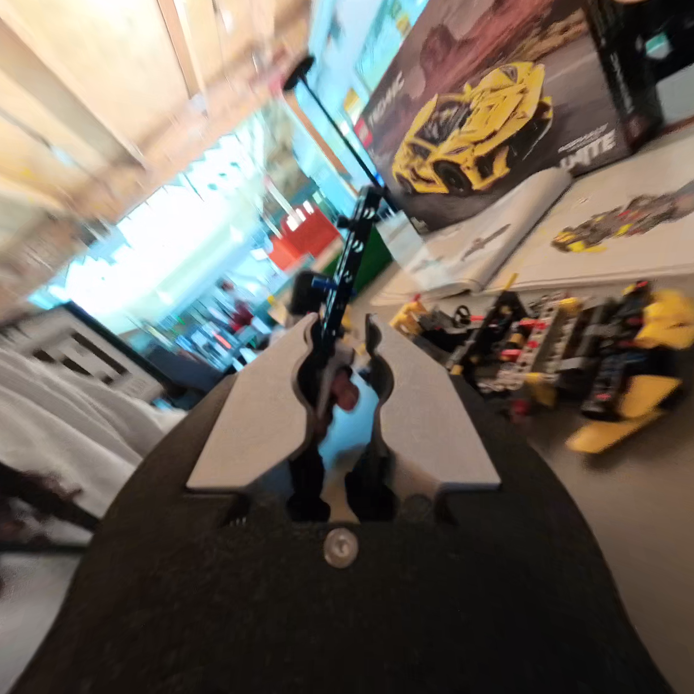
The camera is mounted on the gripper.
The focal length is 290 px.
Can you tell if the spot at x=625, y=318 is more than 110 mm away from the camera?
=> yes
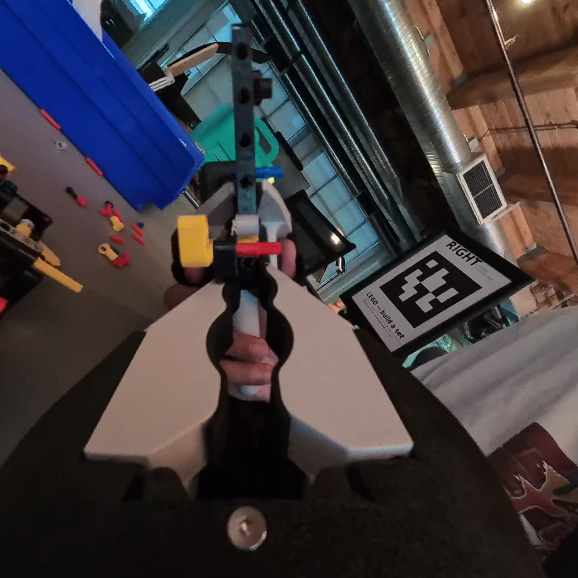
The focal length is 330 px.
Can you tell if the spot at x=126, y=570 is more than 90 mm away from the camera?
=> no
